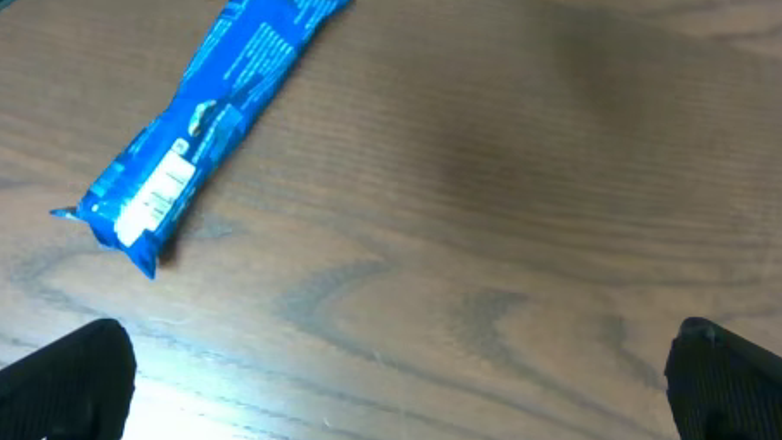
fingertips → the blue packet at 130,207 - 21.2 cm
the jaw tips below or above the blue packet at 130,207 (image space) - below
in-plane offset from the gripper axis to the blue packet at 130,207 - 12.6 cm to the left, 6.0 cm down
